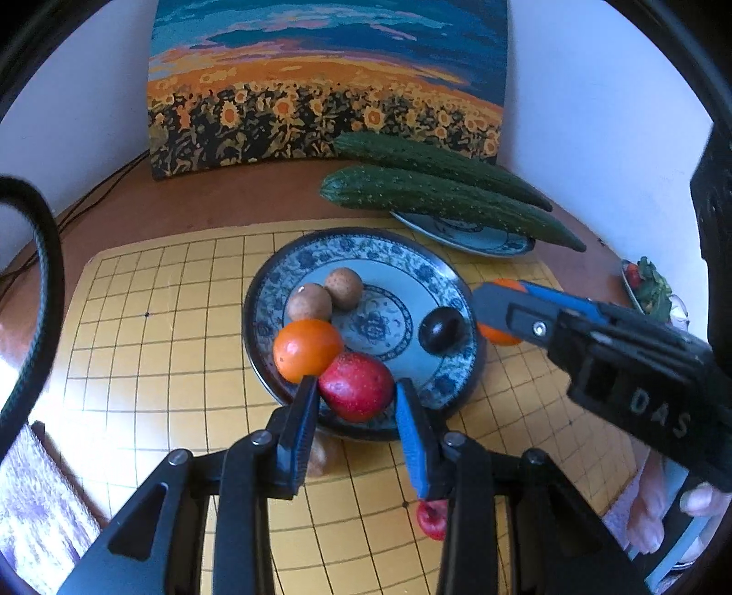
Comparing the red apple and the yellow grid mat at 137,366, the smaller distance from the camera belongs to the red apple.
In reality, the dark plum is 1.2 inches wide.
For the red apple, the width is 1.2 inches.
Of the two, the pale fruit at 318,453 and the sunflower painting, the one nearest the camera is the pale fruit.
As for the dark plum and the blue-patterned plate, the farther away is the blue-patterned plate.
